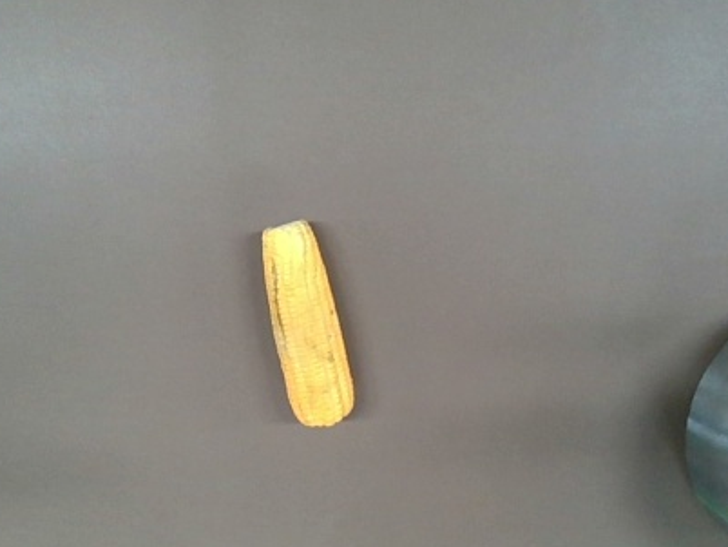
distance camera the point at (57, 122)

52.1cm

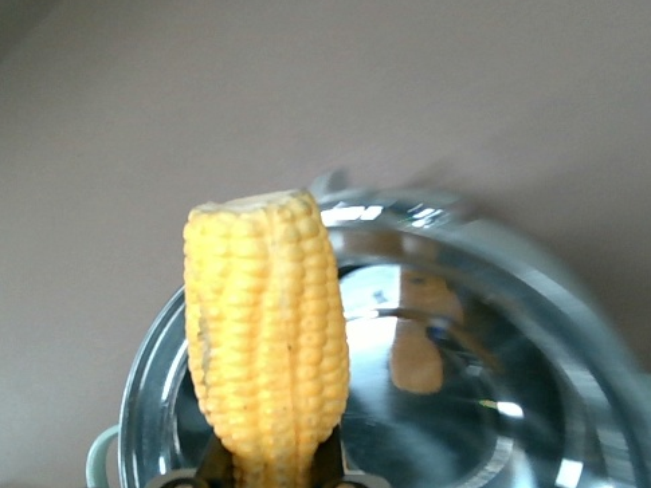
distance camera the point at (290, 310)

13.9cm

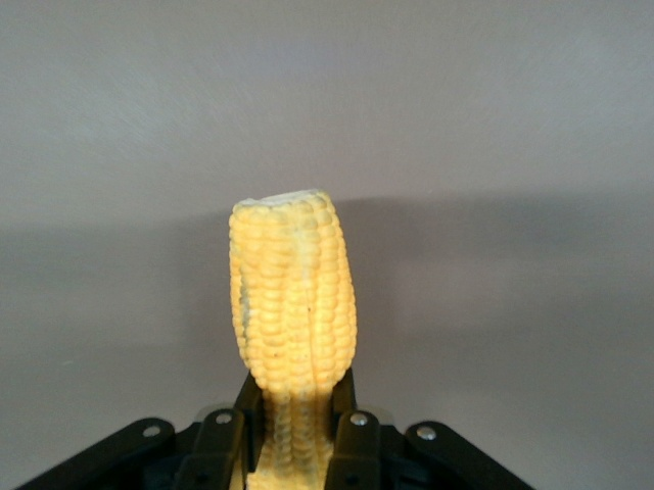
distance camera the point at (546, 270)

20.0cm

